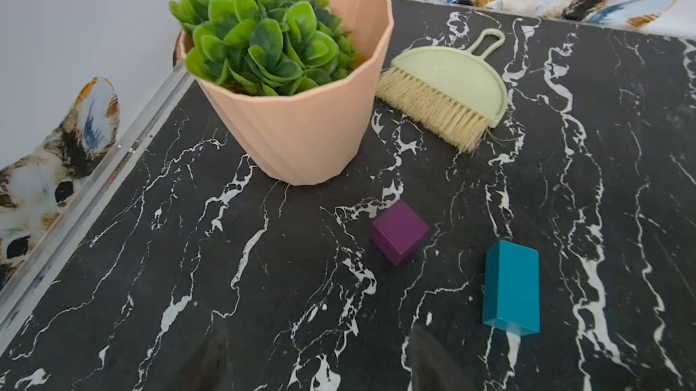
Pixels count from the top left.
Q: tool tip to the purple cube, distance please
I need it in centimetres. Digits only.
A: 13.8
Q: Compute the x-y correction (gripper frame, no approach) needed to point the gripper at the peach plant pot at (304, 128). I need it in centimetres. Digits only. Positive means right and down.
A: -1.0, -2.4
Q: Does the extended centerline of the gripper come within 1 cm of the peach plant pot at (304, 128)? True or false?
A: false
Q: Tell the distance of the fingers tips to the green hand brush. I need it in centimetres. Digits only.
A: 27.9
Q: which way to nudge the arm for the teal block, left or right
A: right
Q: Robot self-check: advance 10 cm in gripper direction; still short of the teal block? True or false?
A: false
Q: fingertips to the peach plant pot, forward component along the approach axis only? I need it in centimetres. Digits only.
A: 12.0
